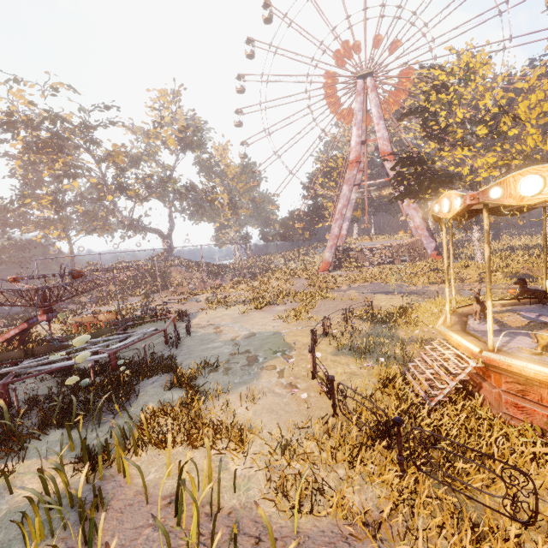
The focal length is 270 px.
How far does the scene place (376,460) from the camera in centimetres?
526

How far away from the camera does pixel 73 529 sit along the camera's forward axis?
4562 mm

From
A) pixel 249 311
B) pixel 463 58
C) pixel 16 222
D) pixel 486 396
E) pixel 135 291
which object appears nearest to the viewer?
pixel 486 396

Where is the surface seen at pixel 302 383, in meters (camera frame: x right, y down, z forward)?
(0.90, 3.43, 8.60)

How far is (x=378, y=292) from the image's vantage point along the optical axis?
24.2 m

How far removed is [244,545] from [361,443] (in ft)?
9.24

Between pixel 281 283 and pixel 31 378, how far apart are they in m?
21.1

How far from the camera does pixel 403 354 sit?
10117 millimetres

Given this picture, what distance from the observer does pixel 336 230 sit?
40.0 metres

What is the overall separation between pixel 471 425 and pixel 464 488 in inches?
88.4

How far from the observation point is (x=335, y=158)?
180 ft

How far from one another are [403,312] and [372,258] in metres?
26.5

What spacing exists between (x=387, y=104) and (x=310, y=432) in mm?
43456

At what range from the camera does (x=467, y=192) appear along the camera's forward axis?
621cm

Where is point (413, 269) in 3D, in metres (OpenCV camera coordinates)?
(16.37, -0.55, 32.03)

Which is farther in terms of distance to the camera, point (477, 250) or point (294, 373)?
point (477, 250)

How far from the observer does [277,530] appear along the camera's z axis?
14.0 ft

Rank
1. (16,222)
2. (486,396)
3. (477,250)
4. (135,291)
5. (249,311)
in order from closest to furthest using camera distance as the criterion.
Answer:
(486,396) → (249,311) → (477,250) → (135,291) → (16,222)

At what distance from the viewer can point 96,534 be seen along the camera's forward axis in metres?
4.41

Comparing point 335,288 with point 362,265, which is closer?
point 335,288

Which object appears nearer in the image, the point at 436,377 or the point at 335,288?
the point at 436,377

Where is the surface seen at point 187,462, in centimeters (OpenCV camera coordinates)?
(-146, 321, 466)

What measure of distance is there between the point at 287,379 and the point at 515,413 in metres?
5.71
